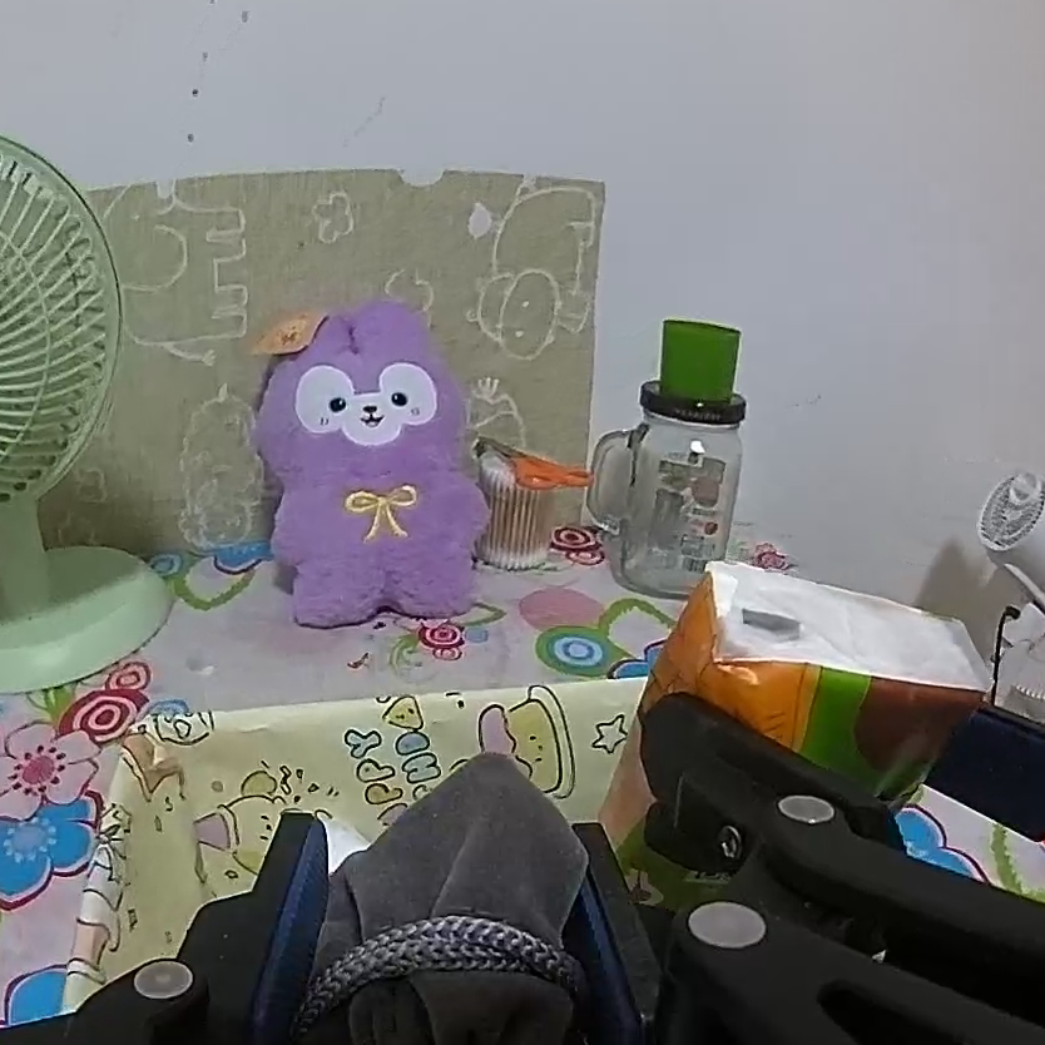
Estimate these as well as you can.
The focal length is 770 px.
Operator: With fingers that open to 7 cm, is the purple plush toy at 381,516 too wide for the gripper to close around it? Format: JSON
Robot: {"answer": true}
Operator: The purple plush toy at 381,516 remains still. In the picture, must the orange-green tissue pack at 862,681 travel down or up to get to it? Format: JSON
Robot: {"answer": "up"}
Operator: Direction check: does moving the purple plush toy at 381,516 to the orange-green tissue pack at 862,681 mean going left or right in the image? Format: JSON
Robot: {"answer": "right"}
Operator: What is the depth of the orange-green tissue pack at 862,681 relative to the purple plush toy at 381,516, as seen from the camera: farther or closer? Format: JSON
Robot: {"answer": "closer"}
